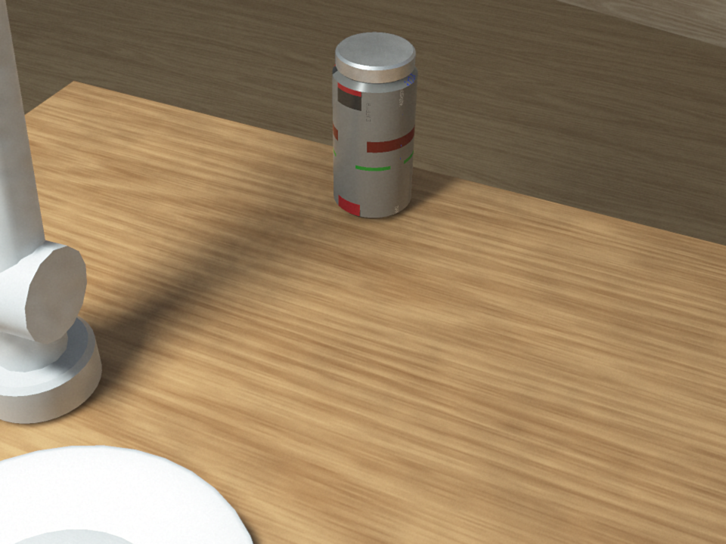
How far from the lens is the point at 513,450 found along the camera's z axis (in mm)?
607

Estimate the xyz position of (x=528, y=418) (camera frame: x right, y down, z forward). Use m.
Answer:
(0.113, 0.100, 0.628)

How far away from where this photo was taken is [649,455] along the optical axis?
605 mm

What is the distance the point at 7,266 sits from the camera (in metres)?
0.556

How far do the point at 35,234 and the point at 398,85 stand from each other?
0.303 meters

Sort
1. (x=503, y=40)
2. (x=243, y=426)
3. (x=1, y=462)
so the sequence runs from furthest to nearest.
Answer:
(x=503, y=40) > (x=243, y=426) > (x=1, y=462)

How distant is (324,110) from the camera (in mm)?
2268

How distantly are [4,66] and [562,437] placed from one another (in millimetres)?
413

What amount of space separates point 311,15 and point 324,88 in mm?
438

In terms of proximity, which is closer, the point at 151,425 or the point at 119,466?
the point at 119,466

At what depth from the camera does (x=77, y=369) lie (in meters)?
0.614

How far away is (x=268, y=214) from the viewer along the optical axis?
804 millimetres

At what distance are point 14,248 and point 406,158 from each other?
0.337 metres

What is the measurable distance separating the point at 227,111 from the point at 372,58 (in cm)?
159.9

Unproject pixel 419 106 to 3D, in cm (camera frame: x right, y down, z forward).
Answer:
(14.0, -41.1, 228.8)

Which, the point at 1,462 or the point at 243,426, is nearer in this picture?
the point at 1,462

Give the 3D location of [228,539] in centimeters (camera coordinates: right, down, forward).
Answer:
(-7.8, 15.5, 53.2)

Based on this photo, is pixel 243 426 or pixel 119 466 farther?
pixel 243 426

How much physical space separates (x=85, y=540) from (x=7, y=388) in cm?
11.8

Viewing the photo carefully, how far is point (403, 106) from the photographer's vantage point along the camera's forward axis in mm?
732

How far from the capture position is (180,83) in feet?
7.759

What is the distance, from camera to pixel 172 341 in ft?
2.235

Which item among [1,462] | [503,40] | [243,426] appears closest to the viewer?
[1,462]
